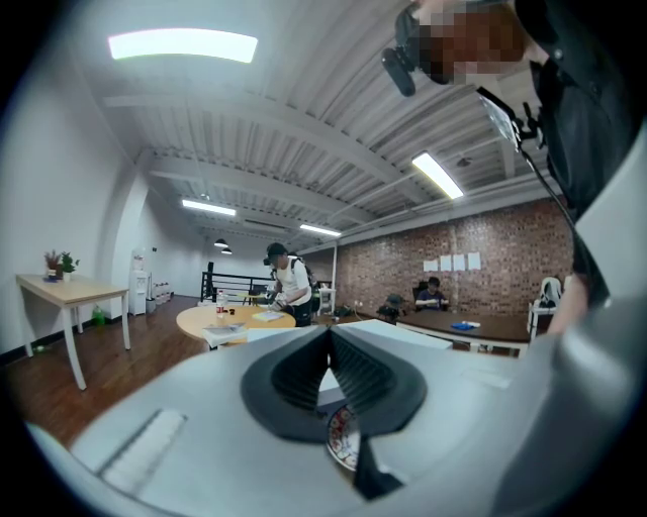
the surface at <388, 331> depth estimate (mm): 407
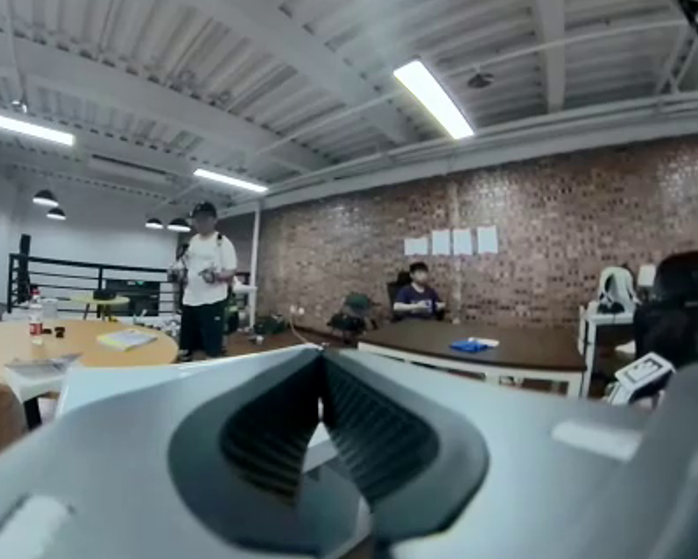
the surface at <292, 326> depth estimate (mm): 4550
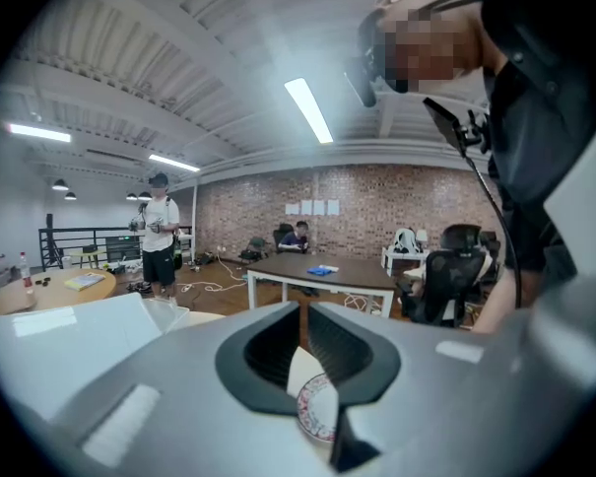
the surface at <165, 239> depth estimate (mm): 1344
